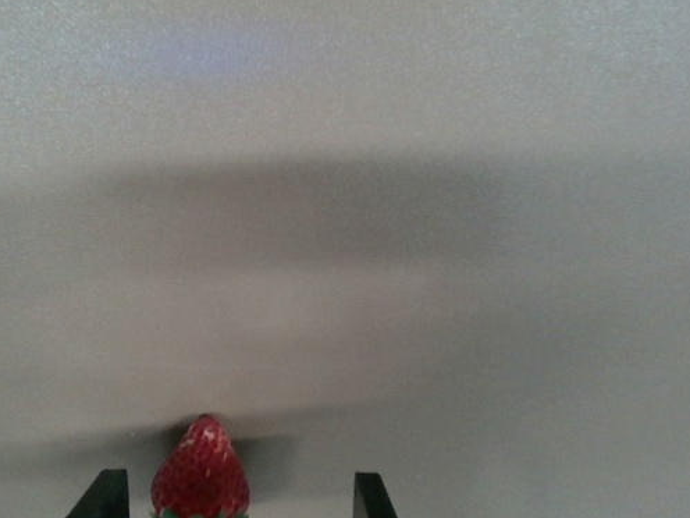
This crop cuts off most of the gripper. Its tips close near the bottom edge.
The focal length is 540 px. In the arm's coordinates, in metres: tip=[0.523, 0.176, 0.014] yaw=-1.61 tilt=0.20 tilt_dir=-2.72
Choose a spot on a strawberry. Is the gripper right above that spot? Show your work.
Strawberry: pixel (201, 488)
Going straight down, the gripper lands at: (244, 494)
Offset right in the picture ≈ -0.013 m
Offset up in the picture ≈ 0.006 m
Picture right, in the arm's axes = (cos(yaw), sin(yaw)) = (cos(-1.61), sin(-1.61)) = (-0.039, -0.999)
Picture up, in the arm's axes = (-sin(yaw), cos(yaw)) = (0.999, -0.039)
Move = offset right * picture right + offset up * picture up = -0.013 * (-0.039, -0.999) + 0.006 * (0.999, -0.039) = (0.007, 0.013) m
Target = tip + move = (0.523, 0.176) + (0.007, 0.013) = (0.530, 0.189) m
Distance to move = sqrt(0.007^2 + 0.013^2) = 0.015 m
Lined up (within 0.02 m)? 0.015 < 0.02, so yes
